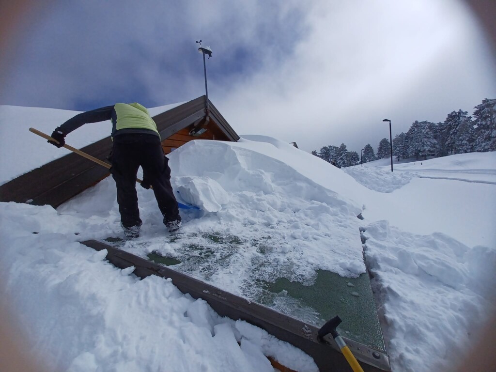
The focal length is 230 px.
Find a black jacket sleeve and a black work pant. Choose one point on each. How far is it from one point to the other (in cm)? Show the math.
Black jacket sleeve: at (86, 118), depth ≈ 189.8 cm
Black work pant: at (152, 172), depth ≈ 184.1 cm
Gap across the image ≈ 73.0 cm
Depth gap = 189.8 − 184.1 = 5.7 cm
Distance = √(gap across the image² + depth gap²) = √(73.0² + 5.7²) = 73.2 cm
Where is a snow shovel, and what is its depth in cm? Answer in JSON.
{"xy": [96, 161], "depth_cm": 214.9}
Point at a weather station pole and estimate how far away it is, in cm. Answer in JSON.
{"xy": [206, 118], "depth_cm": 391.1}
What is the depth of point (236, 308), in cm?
113.6
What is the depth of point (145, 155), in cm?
179.1
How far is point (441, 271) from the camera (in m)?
1.387
